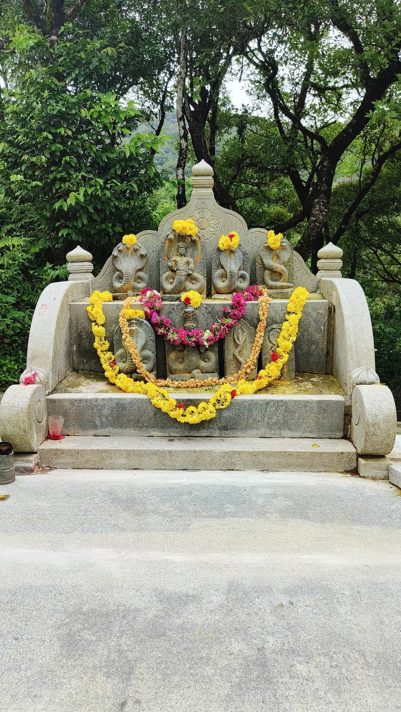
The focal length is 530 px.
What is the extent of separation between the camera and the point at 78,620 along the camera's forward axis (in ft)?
8.33

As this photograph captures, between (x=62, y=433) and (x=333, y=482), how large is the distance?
7.82ft

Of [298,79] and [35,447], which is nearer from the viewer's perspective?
[35,447]

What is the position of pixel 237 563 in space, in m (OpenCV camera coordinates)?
(0.21, 1.18, 2.99)

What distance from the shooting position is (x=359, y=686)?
216 cm

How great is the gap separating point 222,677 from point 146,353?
338 cm

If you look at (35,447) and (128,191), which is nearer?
(35,447)

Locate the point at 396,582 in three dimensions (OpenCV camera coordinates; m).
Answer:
(1.05, 1.22, 2.83)

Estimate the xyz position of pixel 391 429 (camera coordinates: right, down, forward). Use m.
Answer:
(1.49, 0.57, 4.10)

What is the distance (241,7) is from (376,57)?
93.9 inches

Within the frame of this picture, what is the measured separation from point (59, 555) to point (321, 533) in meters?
1.60

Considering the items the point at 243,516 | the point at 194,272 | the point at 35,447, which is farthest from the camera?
the point at 194,272

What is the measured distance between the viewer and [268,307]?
539cm

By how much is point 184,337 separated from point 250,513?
82.4 inches

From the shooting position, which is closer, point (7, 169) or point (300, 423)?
point (300, 423)

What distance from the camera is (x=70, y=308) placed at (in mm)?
5504

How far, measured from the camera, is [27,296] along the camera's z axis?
8.21m

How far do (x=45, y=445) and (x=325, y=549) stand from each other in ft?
8.25

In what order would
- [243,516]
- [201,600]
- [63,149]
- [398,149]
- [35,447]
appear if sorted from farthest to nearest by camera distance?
[398,149], [63,149], [35,447], [243,516], [201,600]

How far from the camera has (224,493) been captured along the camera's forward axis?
12.7 ft

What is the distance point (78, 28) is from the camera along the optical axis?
1034cm

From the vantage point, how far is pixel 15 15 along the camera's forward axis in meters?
9.82

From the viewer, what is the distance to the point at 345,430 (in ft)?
15.1
